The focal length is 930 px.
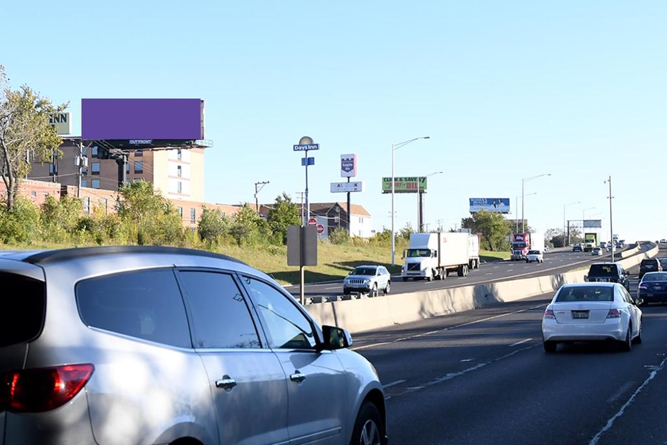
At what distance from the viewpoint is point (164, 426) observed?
4566 millimetres

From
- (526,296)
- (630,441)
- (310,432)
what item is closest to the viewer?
(310,432)

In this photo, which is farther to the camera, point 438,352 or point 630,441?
point 438,352

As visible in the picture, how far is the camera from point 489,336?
24.4 m

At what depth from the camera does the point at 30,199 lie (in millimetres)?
78312

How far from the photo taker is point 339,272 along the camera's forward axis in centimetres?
7381

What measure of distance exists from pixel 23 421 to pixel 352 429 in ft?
9.87

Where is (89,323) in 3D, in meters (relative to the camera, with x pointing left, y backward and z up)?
(1.18, -4.49, -0.49)

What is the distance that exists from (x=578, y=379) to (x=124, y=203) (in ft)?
192

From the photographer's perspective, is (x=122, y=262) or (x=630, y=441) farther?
(x=630, y=441)

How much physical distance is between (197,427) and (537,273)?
71.9 m

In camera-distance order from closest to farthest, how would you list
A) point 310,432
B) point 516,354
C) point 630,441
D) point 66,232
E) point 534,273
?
point 310,432 → point 630,441 → point 516,354 → point 66,232 → point 534,273

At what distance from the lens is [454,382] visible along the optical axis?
15000 millimetres

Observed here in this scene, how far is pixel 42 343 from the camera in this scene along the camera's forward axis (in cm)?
424

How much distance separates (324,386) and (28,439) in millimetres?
2551

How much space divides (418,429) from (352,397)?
13.7ft

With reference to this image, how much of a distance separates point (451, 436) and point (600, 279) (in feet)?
119

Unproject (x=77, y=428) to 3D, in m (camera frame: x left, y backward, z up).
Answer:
(1.15, -4.17, -0.92)

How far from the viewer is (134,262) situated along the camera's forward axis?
5012 millimetres

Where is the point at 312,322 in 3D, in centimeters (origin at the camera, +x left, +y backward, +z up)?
(15, -662, -71)

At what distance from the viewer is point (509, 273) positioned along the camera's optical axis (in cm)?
7481

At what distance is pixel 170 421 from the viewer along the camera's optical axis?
462 cm
